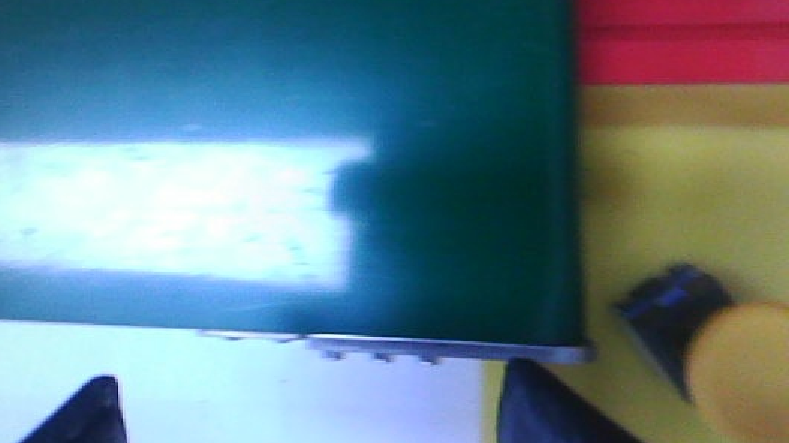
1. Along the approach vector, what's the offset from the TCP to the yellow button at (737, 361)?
around 6.9 centimetres
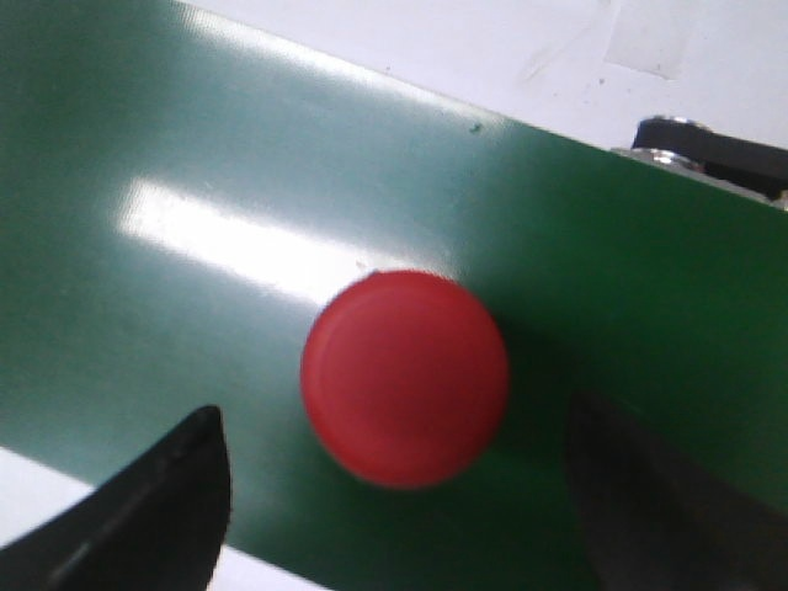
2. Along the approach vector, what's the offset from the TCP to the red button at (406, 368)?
around 0.8 centimetres
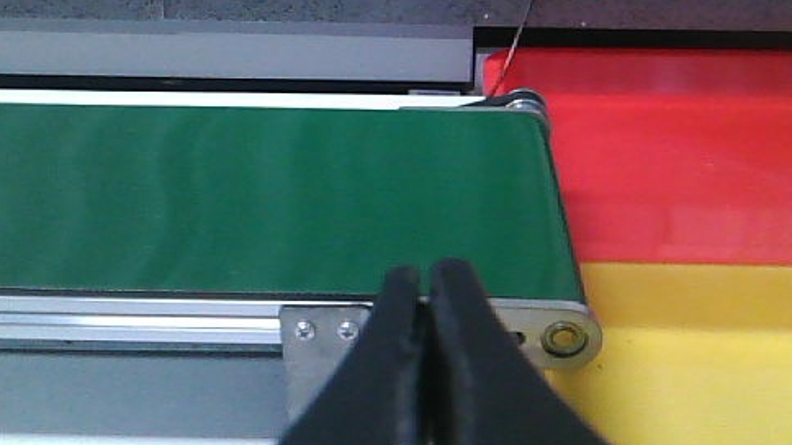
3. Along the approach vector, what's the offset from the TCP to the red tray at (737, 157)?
around 37.1 centimetres
